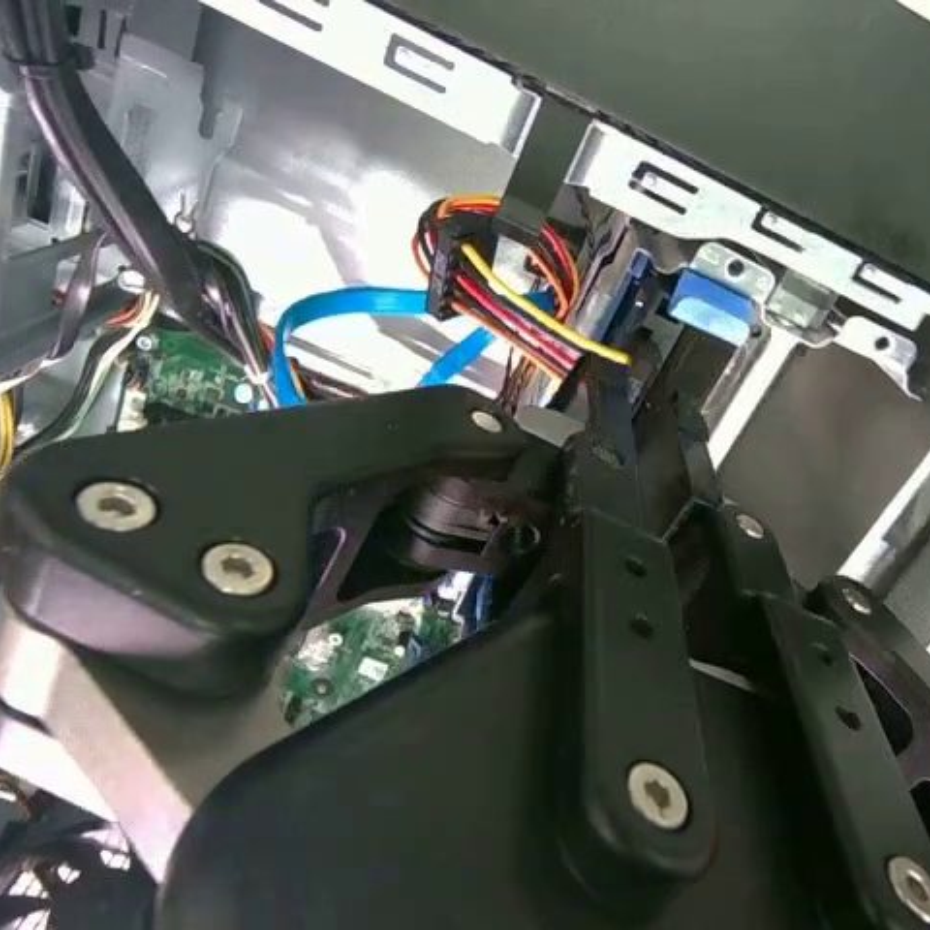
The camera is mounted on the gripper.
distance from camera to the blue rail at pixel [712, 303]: 16 centimeters
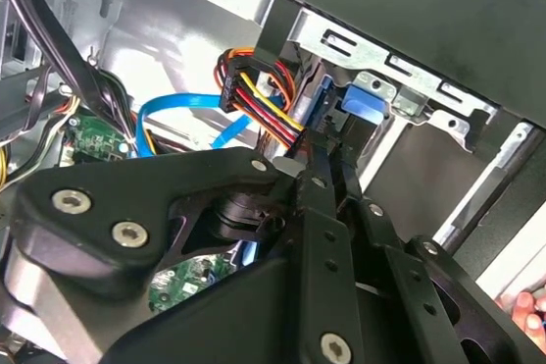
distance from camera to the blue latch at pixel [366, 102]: 15 centimeters
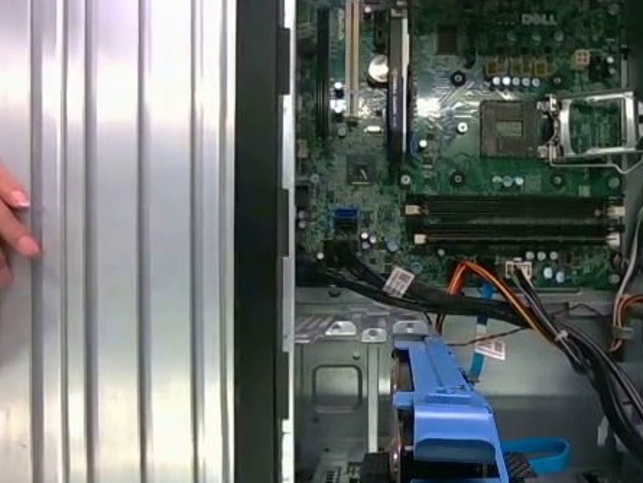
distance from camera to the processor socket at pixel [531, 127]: 43 centimeters
